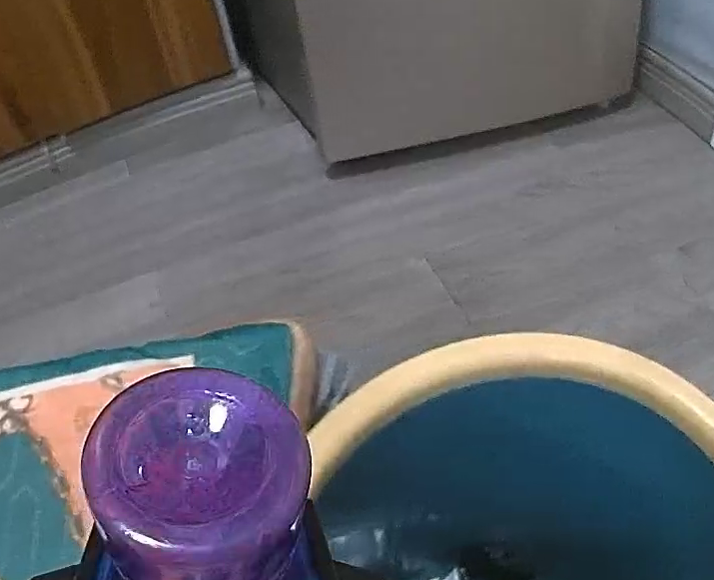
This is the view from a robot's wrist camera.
The depth of pixel 418,96 minus the depth of pixel 470,417 comes out to 48 cm.
Taking depth into account, pixel 403,220 and pixel 236,338 are 46 cm apart.
The depth of pixel 236,338 is 35 cm.
Of the two, pixel 149,445 and pixel 635,406, the farther is pixel 635,406.
The camera sees pixel 31,61 at a depth of 77 cm.
The depth at pixel 403,220 is 78 cm.
The distance from pixel 418,96 to pixel 31,61 is 55 cm.
